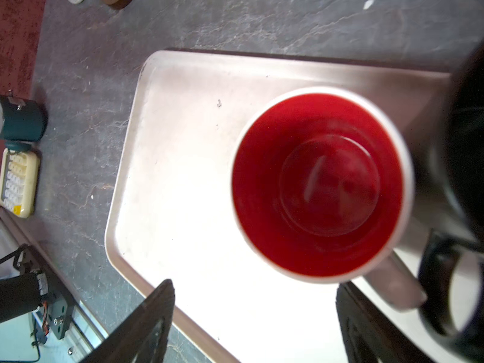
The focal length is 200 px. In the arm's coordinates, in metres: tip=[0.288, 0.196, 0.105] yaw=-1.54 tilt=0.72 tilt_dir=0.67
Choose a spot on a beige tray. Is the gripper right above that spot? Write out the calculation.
Beige tray: at (174, 236)
Spot straight below the gripper: (301, 251)
Offset right in the picture ≈ -0.151 m
Offset up in the picture ≈ -0.001 m
Picture right, in the arm's axes = (cos(yaw), sin(yaw)) = (cos(-1.54), sin(-1.54)) = (0.031, -1.000)
Picture up, in the arm's axes = (-sin(yaw), cos(yaw)) = (1.000, 0.031)
Move = offset right * picture right + offset up * picture up = -0.151 * (0.031, -1.000) + (-0.001) * (1.000, 0.031) = (-0.006, 0.151) m
Target = tip + move = (0.288, 0.196) + (-0.006, 0.151) = (0.282, 0.347) m
Length of the move = sqrt((-0.006)^2 + 0.151^2) = 0.151 m
Lined up (within 0.02 m)? 0.151 >= 0.02, so no
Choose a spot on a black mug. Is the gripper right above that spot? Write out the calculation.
Black mug: at (480, 165)
Spot straight below the gripper: (301, 251)
Offset right in the picture ≈ 0.110 m
Offset up in the picture ≈ 0.061 m
Picture right, in the arm's axes = (cos(yaw), sin(yaw)) = (cos(-1.54), sin(-1.54)) = (0.031, -1.000)
Picture up, in the arm's axes = (-sin(yaw), cos(yaw)) = (1.000, 0.031)
Move = offset right * picture right + offset up * picture up = 0.110 * (0.031, -1.000) + 0.061 * (1.000, 0.031) = (0.064, -0.108) m
Target = tip + move = (0.288, 0.196) + (0.064, -0.108) = (0.352, 0.088) m
Length of the move = sqrt(0.064^2 + (-0.108)^2) = 0.126 m
Lined up (within 0.02 m)? 0.126 >= 0.02, so no
